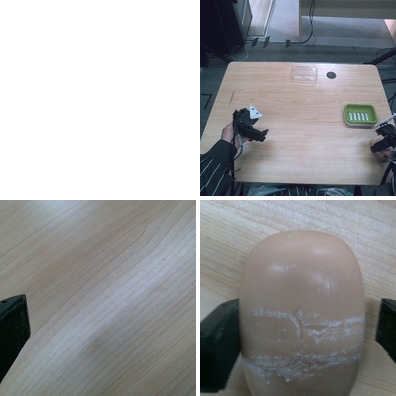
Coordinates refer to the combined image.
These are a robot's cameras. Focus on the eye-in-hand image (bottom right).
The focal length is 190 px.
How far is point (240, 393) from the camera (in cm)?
11.1
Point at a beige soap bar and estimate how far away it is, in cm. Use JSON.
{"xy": [301, 318], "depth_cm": 7.1}
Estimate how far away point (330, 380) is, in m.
0.076
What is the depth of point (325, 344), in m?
0.073
